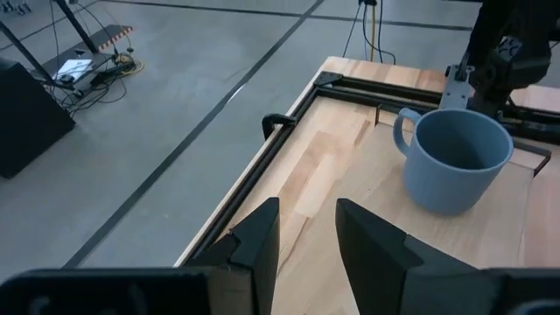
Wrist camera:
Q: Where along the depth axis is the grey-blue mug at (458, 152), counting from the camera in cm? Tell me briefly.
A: The depth is 31.7 centimeters.
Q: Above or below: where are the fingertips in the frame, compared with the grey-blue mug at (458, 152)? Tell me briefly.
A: In the frame, the fingertips are below the grey-blue mug at (458, 152).
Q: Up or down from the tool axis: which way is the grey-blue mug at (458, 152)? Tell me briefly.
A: Move the gripper down.
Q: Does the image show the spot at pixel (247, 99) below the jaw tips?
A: No.
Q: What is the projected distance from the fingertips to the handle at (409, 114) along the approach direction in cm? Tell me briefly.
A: Approx. 22.8 centimeters.
